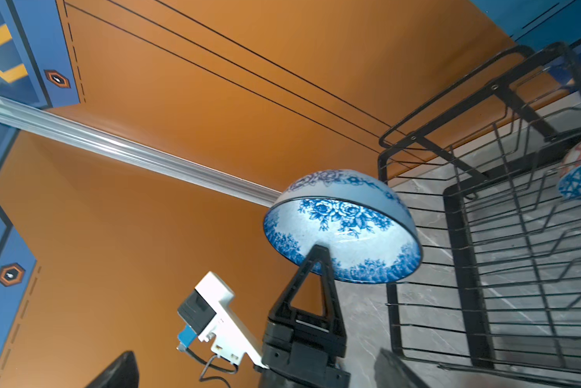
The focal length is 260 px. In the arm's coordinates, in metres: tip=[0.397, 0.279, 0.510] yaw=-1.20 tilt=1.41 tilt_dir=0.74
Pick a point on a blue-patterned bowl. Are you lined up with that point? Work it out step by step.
Blue-patterned bowl: pixel (353, 216)
Spot straight below the gripper: right of the image
Offset right in the image ≈ -0.034 m
Offset up in the image ≈ 0.129 m
Image right, in the arm's axes = (cos(yaw), sin(yaw)) = (cos(-1.20), sin(-1.20)) = (0.362, -0.932)
Image up, in the arm's axes = (-sin(yaw), cos(yaw)) = (0.932, 0.362)
Move = offset right · image right + offset up · image up = -0.034 · (0.362, -0.932) + 0.129 · (0.932, 0.362) = (0.108, 0.078) m
Goal = tip + move = (0.397, 0.279) + (0.108, 0.078) = (0.505, 0.357) m
Distance to move = √(0.108² + 0.078²) = 0.133 m
Lined up (within 0.02 m)? 0.133 ≥ 0.02, so no
